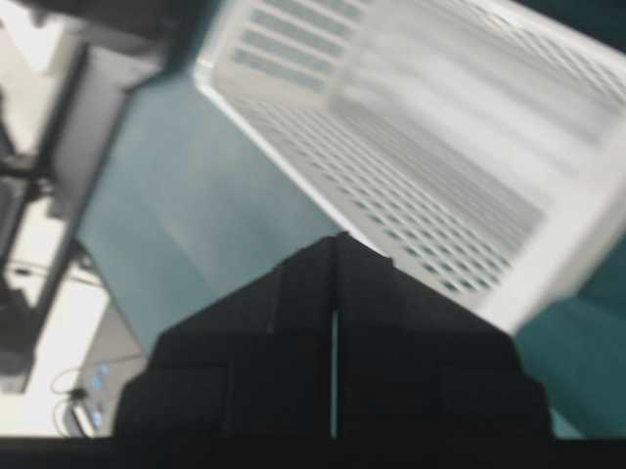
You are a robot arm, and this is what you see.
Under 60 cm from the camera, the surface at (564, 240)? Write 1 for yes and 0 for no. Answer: 1
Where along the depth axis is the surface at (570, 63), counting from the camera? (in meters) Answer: ~0.312 m
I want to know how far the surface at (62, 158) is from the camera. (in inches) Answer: ~33.0 in
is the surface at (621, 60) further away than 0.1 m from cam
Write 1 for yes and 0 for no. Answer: 1
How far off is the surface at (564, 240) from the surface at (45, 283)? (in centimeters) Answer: ~73.5 cm
